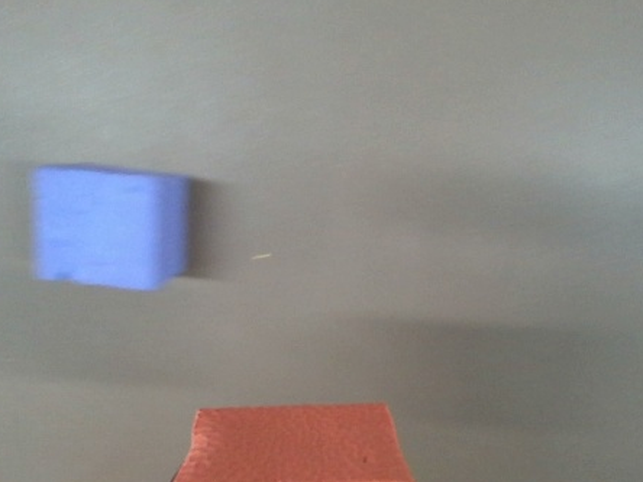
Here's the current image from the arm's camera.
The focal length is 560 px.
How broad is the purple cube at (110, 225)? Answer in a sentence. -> Measured across, the purple cube at (110, 225) comes to 7.9 cm.
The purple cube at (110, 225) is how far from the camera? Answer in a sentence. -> The purple cube at (110, 225) has a depth from the camera of 27.6 cm.
